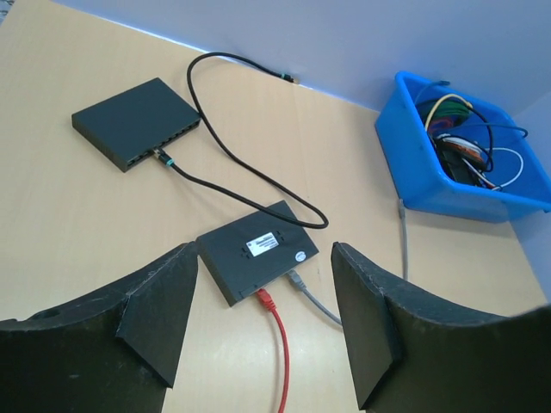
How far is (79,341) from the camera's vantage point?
0.061 m

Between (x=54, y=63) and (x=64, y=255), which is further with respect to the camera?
(x=54, y=63)

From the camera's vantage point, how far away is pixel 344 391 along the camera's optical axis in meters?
0.444

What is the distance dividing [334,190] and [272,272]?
23.3cm

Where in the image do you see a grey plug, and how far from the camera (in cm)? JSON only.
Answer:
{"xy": [295, 278], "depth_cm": 47.6}

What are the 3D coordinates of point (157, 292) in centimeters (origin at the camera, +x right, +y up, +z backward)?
(-3.5, -2.4, -9.8)

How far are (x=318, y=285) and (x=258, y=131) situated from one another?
0.972ft

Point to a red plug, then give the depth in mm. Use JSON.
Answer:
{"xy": [264, 298], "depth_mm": 442}

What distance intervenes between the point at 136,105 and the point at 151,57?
15.5 centimetres

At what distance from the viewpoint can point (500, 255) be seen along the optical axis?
0.745 m

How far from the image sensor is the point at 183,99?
578 mm

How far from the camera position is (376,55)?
70.2 cm

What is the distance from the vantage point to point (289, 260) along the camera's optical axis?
0.480 metres

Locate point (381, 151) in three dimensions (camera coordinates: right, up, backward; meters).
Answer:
(0.232, 0.135, -0.750)

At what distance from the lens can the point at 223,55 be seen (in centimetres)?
66.8

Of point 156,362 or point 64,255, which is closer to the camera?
point 156,362

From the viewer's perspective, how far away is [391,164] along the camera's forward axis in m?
0.721

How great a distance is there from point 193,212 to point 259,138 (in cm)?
20.7

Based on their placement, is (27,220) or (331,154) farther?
(331,154)
